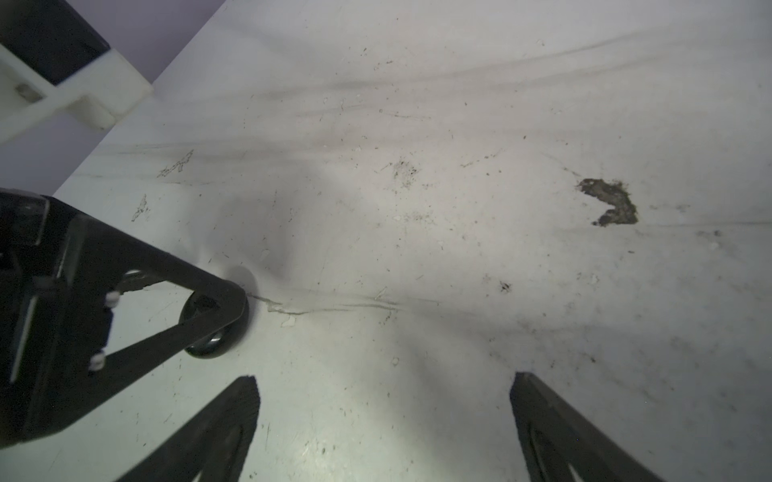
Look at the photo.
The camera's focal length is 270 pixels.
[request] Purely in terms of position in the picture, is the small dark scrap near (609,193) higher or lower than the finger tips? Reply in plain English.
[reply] The small dark scrap near (609,193) is higher in the picture.
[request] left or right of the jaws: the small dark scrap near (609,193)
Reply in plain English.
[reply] Aligning the TCP with the small dark scrap near (609,193) requires a shift to the right.
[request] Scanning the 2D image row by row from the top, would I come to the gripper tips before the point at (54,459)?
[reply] Yes.
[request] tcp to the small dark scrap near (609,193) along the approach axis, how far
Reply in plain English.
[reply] Depth-wise, along the approach, the small dark scrap near (609,193) lies in front of the fingers by 3.3 in.
